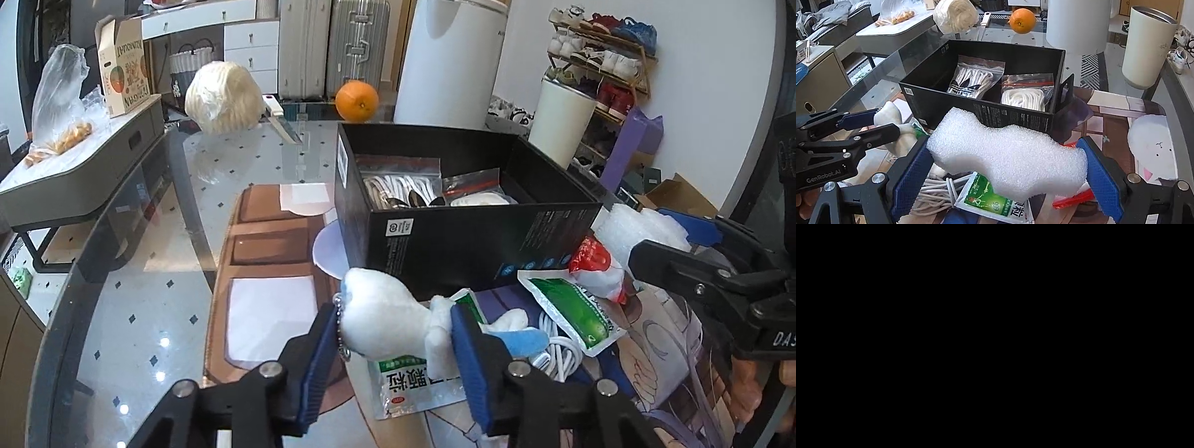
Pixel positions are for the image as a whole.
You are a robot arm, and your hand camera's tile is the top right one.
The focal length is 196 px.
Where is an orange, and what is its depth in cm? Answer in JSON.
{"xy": [1022, 20], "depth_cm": 43.9}
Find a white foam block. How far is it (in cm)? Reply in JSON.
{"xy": [1006, 156], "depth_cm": 10.1}
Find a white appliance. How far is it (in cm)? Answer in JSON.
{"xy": [1079, 0], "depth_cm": 32.3}
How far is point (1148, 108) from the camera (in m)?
0.243
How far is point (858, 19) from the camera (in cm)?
136.9
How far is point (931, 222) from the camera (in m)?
0.146
